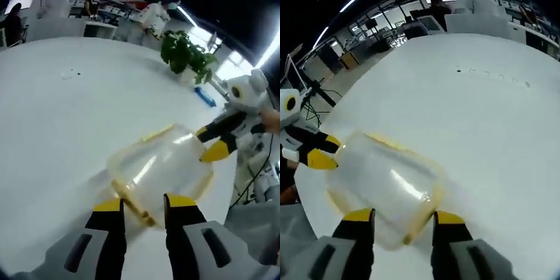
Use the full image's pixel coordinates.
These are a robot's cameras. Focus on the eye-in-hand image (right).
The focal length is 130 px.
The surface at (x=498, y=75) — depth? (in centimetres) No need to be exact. 28 centimetres
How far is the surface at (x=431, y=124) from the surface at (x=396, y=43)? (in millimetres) 4799 millimetres
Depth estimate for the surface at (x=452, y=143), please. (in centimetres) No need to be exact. 22 centimetres
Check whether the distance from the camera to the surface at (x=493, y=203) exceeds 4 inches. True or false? True
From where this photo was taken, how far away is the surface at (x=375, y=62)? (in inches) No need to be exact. 124 inches
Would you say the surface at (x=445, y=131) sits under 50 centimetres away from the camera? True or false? True
